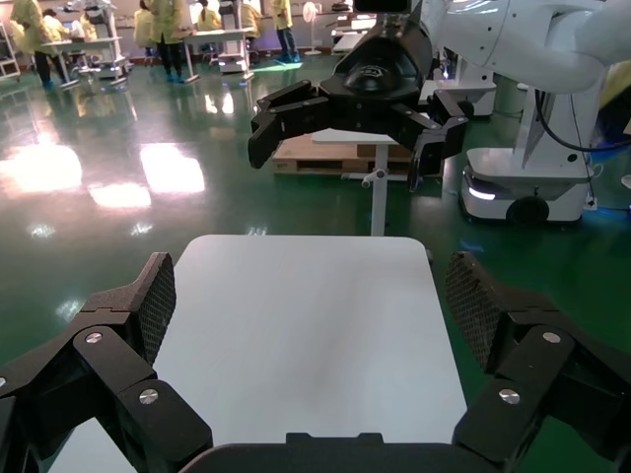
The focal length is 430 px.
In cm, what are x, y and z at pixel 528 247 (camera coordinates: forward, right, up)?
(195.2, 92.3, -5.1)

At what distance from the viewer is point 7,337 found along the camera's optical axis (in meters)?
1.599

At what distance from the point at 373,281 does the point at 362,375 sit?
244mm

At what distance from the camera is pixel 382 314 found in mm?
807

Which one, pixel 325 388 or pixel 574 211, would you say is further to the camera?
pixel 574 211

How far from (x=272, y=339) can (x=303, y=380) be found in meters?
0.100

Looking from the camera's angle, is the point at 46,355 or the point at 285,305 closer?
the point at 46,355

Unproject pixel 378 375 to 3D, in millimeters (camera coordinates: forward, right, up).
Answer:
(687, 98, -221)

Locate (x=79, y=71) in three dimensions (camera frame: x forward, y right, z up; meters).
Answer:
(5.081, -2.935, 2.057)

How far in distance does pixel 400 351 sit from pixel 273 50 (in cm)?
502.4

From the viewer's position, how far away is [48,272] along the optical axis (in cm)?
194.7

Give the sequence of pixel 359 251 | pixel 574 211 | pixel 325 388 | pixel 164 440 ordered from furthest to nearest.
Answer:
pixel 574 211 → pixel 359 251 → pixel 325 388 → pixel 164 440

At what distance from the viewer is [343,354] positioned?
2.367 ft

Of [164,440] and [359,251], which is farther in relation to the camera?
[359,251]

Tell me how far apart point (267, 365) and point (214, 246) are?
354 millimetres

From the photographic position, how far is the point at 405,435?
0.605 meters

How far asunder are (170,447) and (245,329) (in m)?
0.695

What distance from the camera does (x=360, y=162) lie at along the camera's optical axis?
2.696m

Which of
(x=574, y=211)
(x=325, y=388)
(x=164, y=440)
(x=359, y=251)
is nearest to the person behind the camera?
(x=164, y=440)

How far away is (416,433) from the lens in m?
0.610

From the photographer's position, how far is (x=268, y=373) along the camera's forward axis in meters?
0.676

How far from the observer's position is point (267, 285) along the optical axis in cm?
85.8

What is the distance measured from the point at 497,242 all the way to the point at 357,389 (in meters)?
1.524
